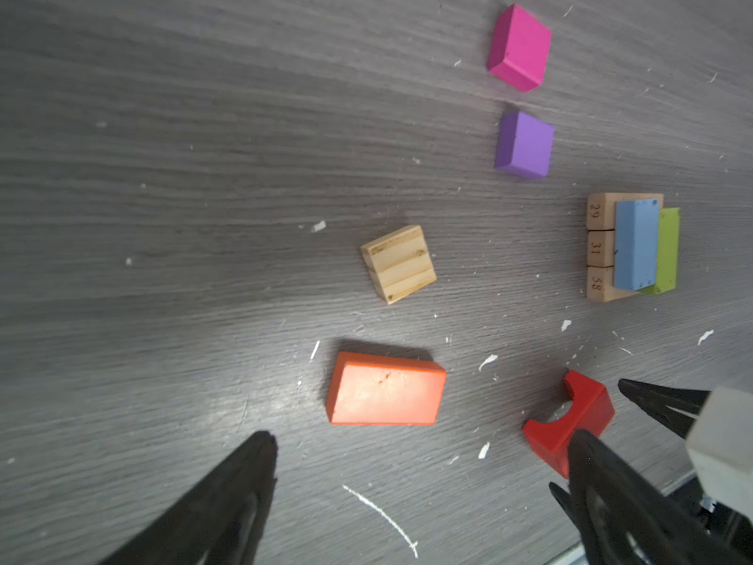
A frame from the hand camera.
**Question:** The orange block at (384, 391) length? I need it in centimetres. Answer in JSON.
**Answer:** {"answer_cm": 6.3}

**Question:** For this photo, is the tan cube or the purple block at (524, 144) closer to the camera? Answer in JSON.
**Answer:** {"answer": "tan cube"}

**Question:** Which one is closer up, the orange block at (384, 391) or the blue block at (636, 245)? Answer in JSON.
**Answer:** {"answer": "orange block"}

**Question:** Estimate depth: the magenta block at (520, 46). I need it in centimetres. Answer in JSON.
**Answer:** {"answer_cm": 17.6}

**Question:** Let me know the depth of the lime block at (668, 250). I need it in centimetres. Answer in JSON.
**Answer:** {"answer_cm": 24.1}

**Question:** How far should the jaws open to grab the purple block at (524, 144)? I need it in centimetres. Answer in JSON.
**Answer:** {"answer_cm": 3.4}

